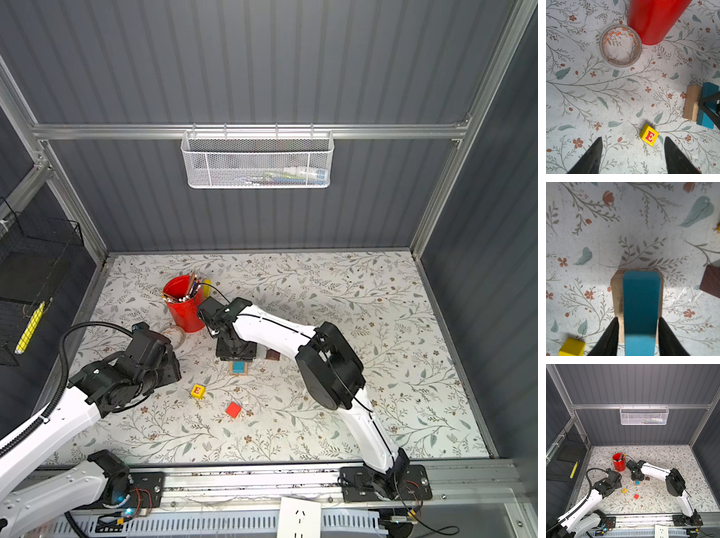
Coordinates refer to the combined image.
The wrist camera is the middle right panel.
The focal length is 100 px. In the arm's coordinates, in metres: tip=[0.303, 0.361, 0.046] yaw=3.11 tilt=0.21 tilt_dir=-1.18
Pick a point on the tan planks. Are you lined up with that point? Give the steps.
Tan planks: at (617, 296)
Where the gripper would land: (637, 323)
Error right in the image: about -0.020 m
Error up in the image: about 0.022 m
Image right, in the arm's axes = (cos(yaw), sin(yaw)) = (cos(3.11), sin(3.11)) = (-1.000, 0.032)
Image up, in the arm's axes = (-sin(yaw), cos(yaw)) = (-0.032, -1.000)
Move = error right * image right + error up * image up = -0.020 * (-1.000, 0.032) + 0.022 * (-0.032, -1.000) = (0.019, -0.023) m
New position = tip + move = (0.303, 0.361) + (0.019, -0.023) = (0.322, 0.338) m
Length of the move = sqrt(0.019^2 + (-0.023)^2) = 0.030 m
Lined up (within 0.02 m)? 0.030 >= 0.02, so no
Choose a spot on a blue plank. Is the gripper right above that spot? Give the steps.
Blue plank: at (640, 296)
Where the gripper would land: (637, 323)
Error right in the image: about 0.003 m
Error up in the image: about 0.031 m
Image right, in the arm's axes = (cos(yaw), sin(yaw)) = (cos(3.11), sin(3.11)) = (-1.000, 0.032)
Image up, in the arm's axes = (-sin(yaw), cos(yaw)) = (-0.032, -1.000)
Move = error right * image right + error up * image up = 0.003 * (-1.000, 0.032) + 0.031 * (-0.032, -1.000) = (-0.004, -0.031) m
New position = tip + move = (0.303, 0.361) + (-0.004, -0.031) = (0.299, 0.330) m
Length of the move = sqrt((-0.004)^2 + (-0.031)^2) = 0.031 m
Lined up (within 0.02 m)? 0.031 >= 0.02, so no
